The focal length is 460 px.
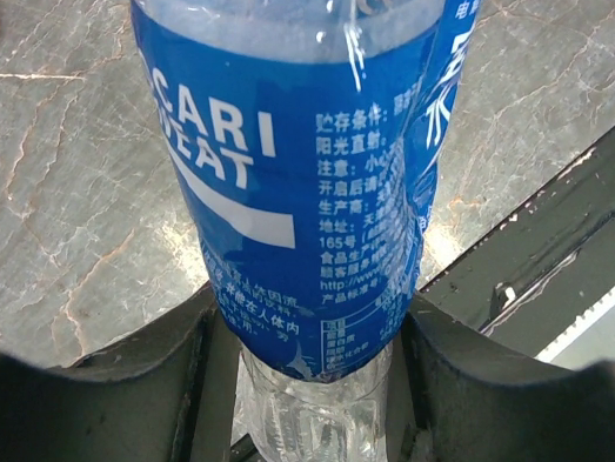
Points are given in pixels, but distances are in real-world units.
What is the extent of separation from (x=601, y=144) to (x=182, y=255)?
363 millimetres

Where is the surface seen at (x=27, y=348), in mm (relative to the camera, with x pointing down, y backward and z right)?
(88, -351, -210)

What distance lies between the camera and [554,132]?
1.251 ft

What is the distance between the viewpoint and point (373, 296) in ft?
0.246

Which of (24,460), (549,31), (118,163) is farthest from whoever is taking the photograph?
(549,31)

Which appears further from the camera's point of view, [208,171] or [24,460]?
[208,171]

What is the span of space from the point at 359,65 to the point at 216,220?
0.101ft

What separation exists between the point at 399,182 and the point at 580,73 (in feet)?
1.318

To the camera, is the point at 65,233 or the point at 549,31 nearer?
the point at 65,233

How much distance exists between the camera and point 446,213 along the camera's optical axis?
1.240 feet

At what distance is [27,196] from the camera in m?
0.337

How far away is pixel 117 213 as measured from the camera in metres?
0.346

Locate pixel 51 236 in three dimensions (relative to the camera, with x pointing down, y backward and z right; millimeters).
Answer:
(4, -342, -189)

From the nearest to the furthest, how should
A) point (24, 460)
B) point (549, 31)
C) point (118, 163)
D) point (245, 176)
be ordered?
point (24, 460)
point (245, 176)
point (118, 163)
point (549, 31)

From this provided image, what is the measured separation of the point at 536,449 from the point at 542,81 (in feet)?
1.290

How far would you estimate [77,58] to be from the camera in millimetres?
328

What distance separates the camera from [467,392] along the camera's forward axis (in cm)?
6.6

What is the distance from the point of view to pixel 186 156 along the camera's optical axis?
0.063 meters

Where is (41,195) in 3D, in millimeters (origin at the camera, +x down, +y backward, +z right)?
(-26, -338, -194)

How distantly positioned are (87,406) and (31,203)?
1.133 ft

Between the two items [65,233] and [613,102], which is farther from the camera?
[613,102]

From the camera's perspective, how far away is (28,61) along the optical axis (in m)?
0.325

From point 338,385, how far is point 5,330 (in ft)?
1.136
